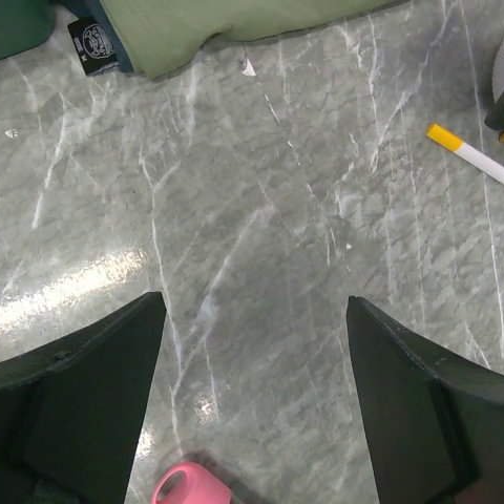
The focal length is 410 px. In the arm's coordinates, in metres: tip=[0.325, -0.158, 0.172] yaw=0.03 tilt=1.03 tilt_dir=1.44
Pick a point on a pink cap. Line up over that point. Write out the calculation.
Pink cap: at (189, 485)
Going straight down, the gripper lands at: (210, 304)
Offset right in the picture ≈ -0.013 m
Offset up in the picture ≈ -0.115 m
Picture right, in the arm's axes = (cos(yaw), sin(yaw)) = (cos(0.03), sin(0.03)) = (1.000, 0.030)
Picture up, in the arm's axes = (-sin(yaw), cos(yaw)) = (-0.030, 1.000)
Move = offset right · picture right + offset up · picture up = -0.013 · (1.000, 0.030) + (-0.115) · (-0.030, 1.000) = (-0.010, -0.115) m
Target = tip + move = (0.325, -0.158) + (-0.010, -0.115) = (0.315, -0.273) m
Distance to move = √((-0.010)² + (-0.115)²) = 0.115 m
Lined up already (within 0.02 m)? 0.115 ≥ 0.02, so no
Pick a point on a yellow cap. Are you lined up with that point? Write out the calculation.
Yellow cap: at (445, 137)
Going straight down, the gripper lands at: (210, 304)
Offset right in the picture ≈ 0.194 m
Offset up in the picture ≈ 0.145 m
Picture right, in the arm's axes = (cos(yaw), sin(yaw)) = (cos(0.03), sin(0.03)) = (1.000, 0.030)
Picture up, in the arm's axes = (-sin(yaw), cos(yaw)) = (-0.030, 1.000)
Move = offset right · picture right + offset up · picture up = 0.194 · (1.000, 0.030) + 0.145 · (-0.030, 1.000) = (0.190, 0.151) m
Target = tip + move = (0.325, -0.158) + (0.190, 0.151) = (0.515, -0.007) m
Distance to move = √(0.190² + 0.151²) = 0.243 m
Lined up (within 0.02 m)? 0.243 ≥ 0.02, so no
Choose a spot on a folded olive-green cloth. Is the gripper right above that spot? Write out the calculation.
Folded olive-green cloth: at (221, 26)
Going straight down, the gripper lands at: (210, 304)
Offset right in the picture ≈ -0.002 m
Offset up in the picture ≈ 0.197 m
Picture right, in the arm's axes = (cos(yaw), sin(yaw)) = (cos(0.03), sin(0.03)) = (1.000, 0.030)
Picture up, in the arm's axes = (-sin(yaw), cos(yaw)) = (-0.030, 1.000)
Move = offset right · picture right + offset up · picture up = -0.002 · (1.000, 0.030) + 0.197 · (-0.030, 1.000) = (-0.008, 0.197) m
Target = tip + move = (0.325, -0.158) + (-0.008, 0.197) = (0.317, 0.039) m
Distance to move = √((-0.008)² + 0.197²) = 0.197 m
Lined up (within 0.02 m)? 0.197 ≥ 0.02, so no
